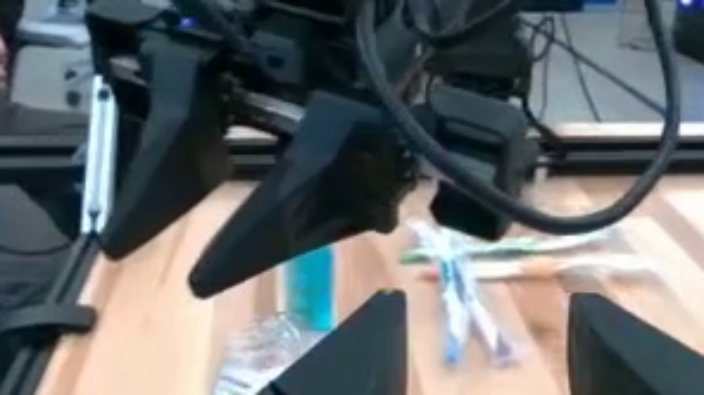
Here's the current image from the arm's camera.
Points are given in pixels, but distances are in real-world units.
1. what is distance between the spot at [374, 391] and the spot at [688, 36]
584.4 centimeters.
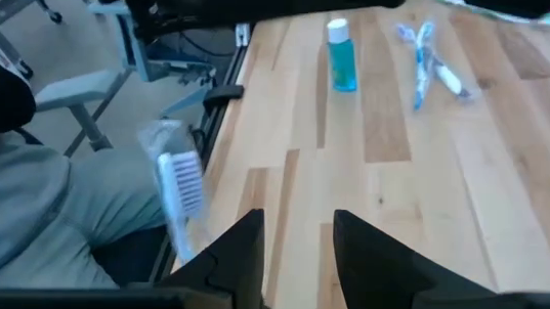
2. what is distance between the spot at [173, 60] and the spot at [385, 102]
120.4 centimeters.
